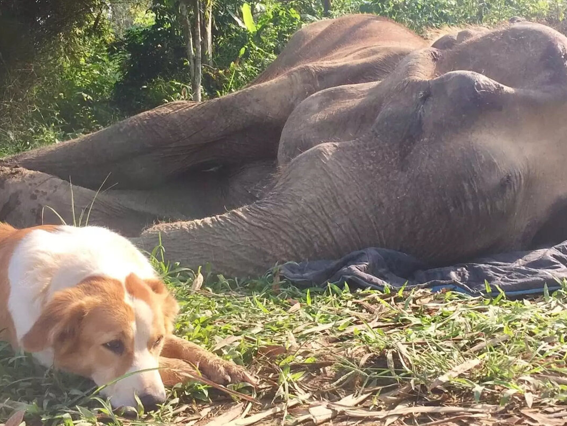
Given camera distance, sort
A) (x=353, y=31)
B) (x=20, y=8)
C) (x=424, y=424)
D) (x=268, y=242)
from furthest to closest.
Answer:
1. (x=20, y=8)
2. (x=353, y=31)
3. (x=268, y=242)
4. (x=424, y=424)

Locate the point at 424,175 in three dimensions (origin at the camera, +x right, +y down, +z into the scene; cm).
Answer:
(62, -17, 323)

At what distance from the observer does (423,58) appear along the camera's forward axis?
3753 millimetres

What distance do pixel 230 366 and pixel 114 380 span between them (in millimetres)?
350

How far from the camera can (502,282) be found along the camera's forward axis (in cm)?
301

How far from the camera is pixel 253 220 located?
3.30m

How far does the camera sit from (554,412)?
6.24 feet

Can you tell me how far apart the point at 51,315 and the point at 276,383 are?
0.67 meters

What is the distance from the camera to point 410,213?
128 inches

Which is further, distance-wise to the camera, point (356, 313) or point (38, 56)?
point (38, 56)

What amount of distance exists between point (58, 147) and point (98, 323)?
104 inches

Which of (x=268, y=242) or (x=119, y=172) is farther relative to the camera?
(x=119, y=172)

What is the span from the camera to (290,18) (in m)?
9.59

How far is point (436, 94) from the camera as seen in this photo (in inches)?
133

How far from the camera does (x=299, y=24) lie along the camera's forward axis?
9739 millimetres

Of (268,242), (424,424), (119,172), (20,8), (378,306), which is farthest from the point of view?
(20,8)

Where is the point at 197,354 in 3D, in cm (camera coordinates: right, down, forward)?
(-27, 44, 224)

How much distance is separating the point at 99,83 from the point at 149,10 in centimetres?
110

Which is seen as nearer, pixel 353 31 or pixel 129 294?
pixel 129 294

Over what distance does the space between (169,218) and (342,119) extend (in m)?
1.11

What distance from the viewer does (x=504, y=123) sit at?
3.33 metres

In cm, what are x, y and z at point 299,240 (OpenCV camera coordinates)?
(7, 12, 326)

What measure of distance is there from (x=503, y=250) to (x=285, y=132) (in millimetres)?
1318
